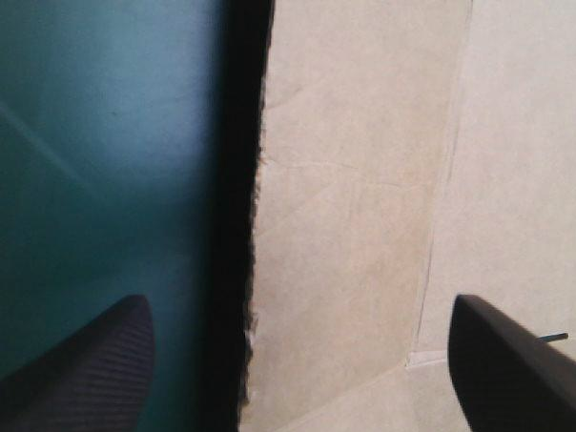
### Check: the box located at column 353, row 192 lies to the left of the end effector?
No.

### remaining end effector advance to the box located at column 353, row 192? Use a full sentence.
Only counting the approach direction, the box located at column 353, row 192 is forward of the fingertip plane by 0.076m.

